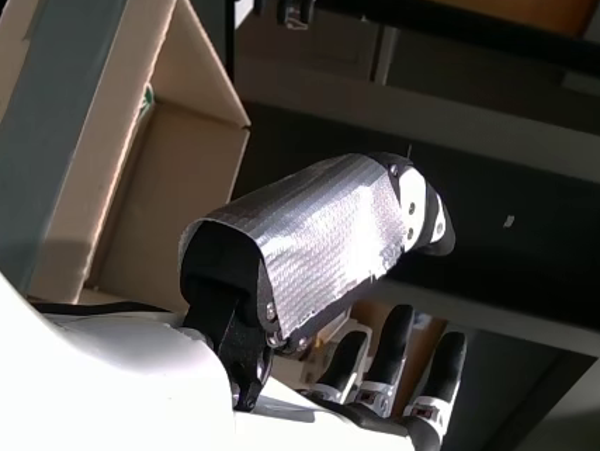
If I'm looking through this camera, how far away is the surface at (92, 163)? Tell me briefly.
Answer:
Maybe 0.30 m.
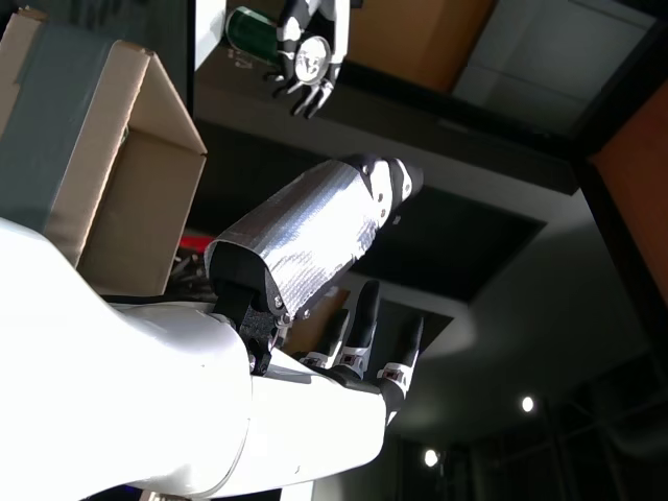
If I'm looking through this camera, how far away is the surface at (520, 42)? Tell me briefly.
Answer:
Maybe 2.11 m.
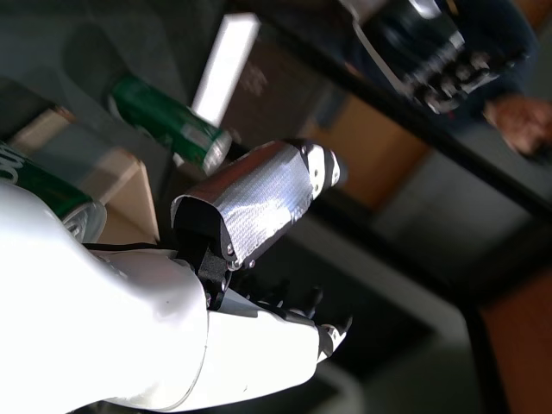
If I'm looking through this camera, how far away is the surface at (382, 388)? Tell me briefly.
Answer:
Maybe 2.97 m.
